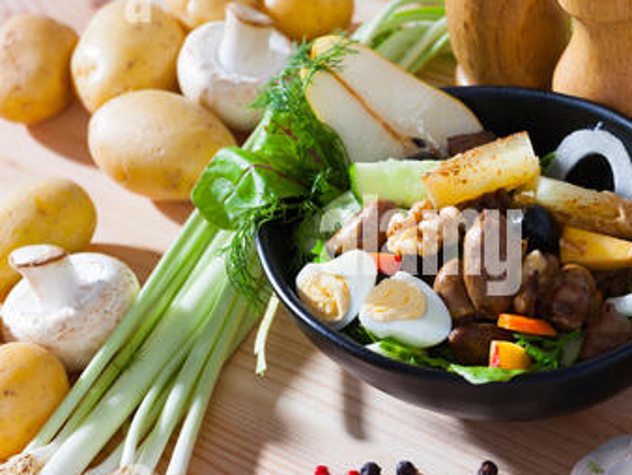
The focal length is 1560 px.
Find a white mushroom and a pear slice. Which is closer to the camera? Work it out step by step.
White mushroom: at (232, 64), depth ≈ 80.7 cm
Pear slice: at (395, 101), depth ≈ 71.4 cm
Depths: 71.4 < 80.7
Closer: pear slice
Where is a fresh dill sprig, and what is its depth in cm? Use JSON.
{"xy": [279, 165], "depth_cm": 70.8}
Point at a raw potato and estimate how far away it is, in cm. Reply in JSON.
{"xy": [156, 143], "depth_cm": 76.6}
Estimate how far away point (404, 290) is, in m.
0.640
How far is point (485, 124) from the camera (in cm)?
72.5
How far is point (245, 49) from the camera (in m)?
0.805
